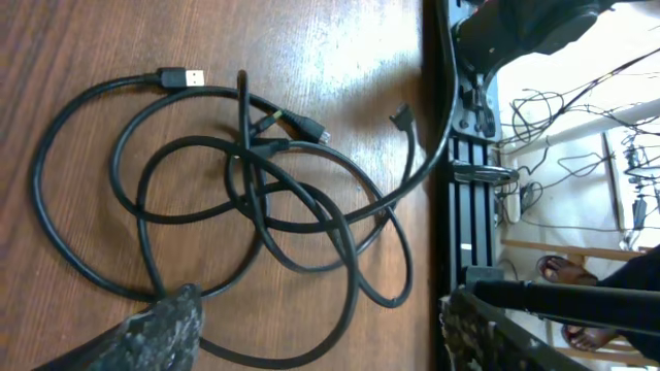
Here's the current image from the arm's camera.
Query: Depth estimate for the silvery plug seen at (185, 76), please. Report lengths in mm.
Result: approx. 254 millimetres
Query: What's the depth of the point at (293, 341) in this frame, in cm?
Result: approx. 26 centimetres
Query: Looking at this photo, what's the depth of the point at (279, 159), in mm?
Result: approx. 284 millimetres
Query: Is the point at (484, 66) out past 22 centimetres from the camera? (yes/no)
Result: yes
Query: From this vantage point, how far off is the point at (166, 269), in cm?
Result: approx. 24 centimetres
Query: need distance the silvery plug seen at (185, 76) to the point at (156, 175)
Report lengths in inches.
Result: approx. 3 inches
